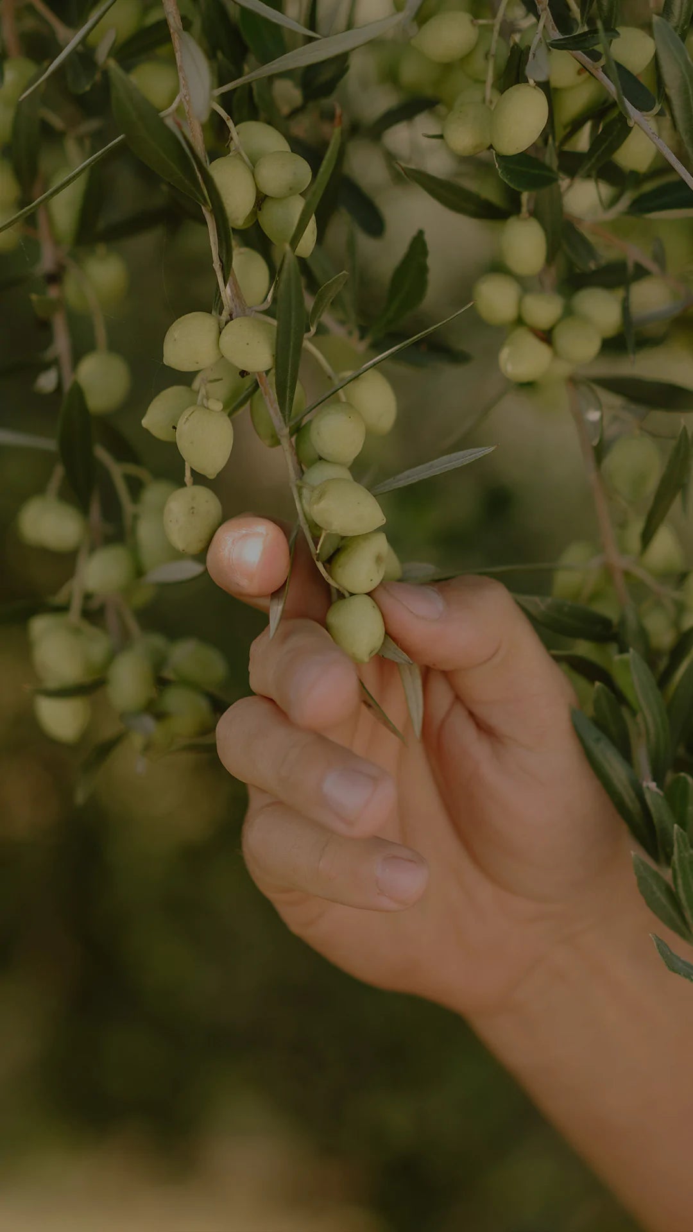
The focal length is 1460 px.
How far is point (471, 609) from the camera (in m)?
0.465
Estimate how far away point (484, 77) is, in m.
0.468
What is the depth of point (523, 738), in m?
0.555
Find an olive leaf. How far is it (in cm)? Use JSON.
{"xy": [318, 52], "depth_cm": 38.6}
